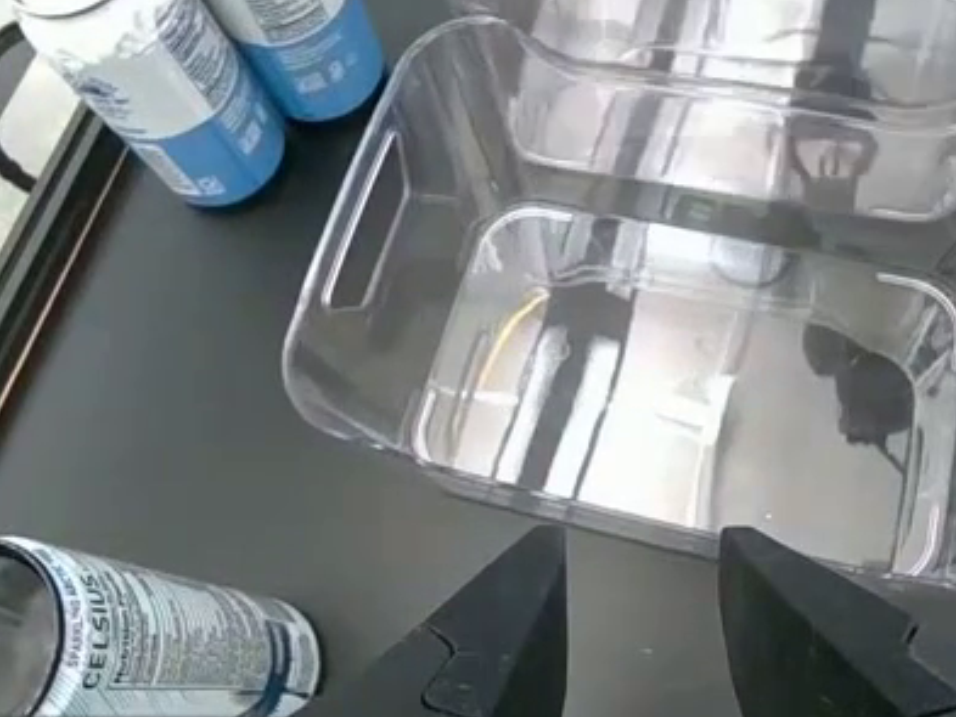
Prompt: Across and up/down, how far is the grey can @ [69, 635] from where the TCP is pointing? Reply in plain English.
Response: Lining the jaws up with the grey can @ [69, 635] requires a translation of 131 mm left and 53 mm down.

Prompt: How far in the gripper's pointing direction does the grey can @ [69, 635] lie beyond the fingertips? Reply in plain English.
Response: The along-axis distance from the fingertips to the grey can @ [69, 635] works out to 58 mm.

